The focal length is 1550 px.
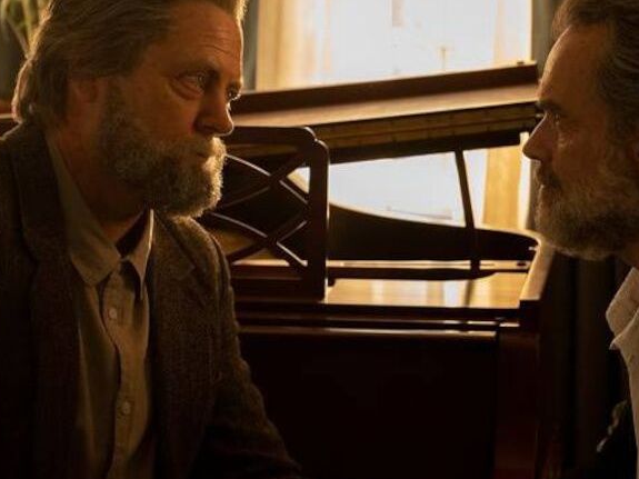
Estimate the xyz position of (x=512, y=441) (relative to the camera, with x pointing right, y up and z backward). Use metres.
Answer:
(0.31, -0.32, -2.46)

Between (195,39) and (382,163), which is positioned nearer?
(195,39)

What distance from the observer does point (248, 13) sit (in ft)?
15.8

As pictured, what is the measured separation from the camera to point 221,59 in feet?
7.05

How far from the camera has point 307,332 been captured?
2556 millimetres

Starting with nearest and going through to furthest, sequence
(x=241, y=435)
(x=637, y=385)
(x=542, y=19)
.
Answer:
(x=637, y=385)
(x=241, y=435)
(x=542, y=19)

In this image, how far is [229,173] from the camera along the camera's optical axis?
333 cm

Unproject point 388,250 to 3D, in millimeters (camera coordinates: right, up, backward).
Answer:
(152, -25, -3412)

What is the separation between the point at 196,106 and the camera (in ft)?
7.07

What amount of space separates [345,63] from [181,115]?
2.60 metres

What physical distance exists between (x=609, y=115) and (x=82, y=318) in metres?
0.76

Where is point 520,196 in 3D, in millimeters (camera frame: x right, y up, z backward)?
(585, 126, -4488)

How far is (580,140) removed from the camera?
1854 millimetres

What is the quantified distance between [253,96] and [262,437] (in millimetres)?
1191

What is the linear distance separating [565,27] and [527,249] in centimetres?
146

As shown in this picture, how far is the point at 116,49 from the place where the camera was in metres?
2.11

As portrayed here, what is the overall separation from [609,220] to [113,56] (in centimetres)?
72

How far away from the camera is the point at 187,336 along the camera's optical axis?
2.18 meters

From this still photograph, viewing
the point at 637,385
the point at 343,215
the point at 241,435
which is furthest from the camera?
the point at 343,215

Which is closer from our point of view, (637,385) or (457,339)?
(637,385)

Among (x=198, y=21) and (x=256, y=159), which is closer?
(x=198, y=21)

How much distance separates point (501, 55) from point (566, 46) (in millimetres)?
2661

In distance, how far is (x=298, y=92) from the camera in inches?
129
